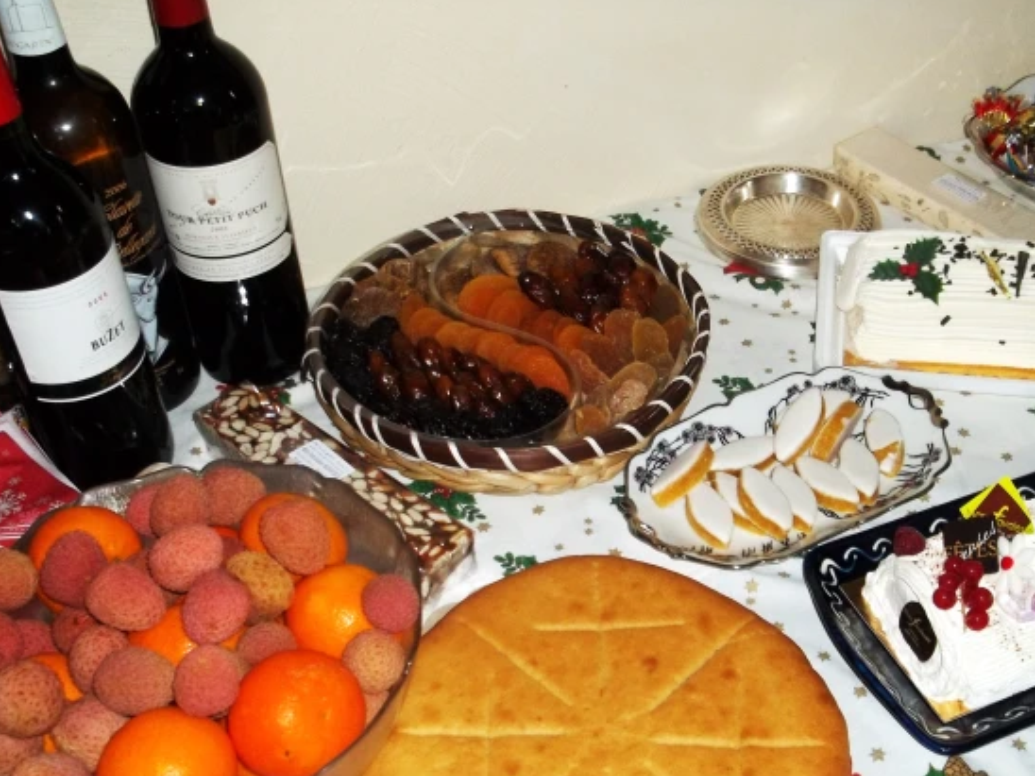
**Question:** What's the distance from my viewpoint to the white frosted cake seen at x=990, y=308?
**Answer:** 119.1 cm.

**Question:** Nearer to camera: the spot at pixel x=38, y=219, or the blue patterned platter seen at x=765, y=420?
**Answer:** The spot at pixel x=38, y=219.

**Question:** how far apart the round bread roll seen at x=605, y=773 and the white frosted cake seen at x=990, y=308
**Answer:** 50.5 cm.

**Question:** Find the distance between the round bread roll seen at x=605, y=773 and the camera.
**Answer:** 93.1 cm.

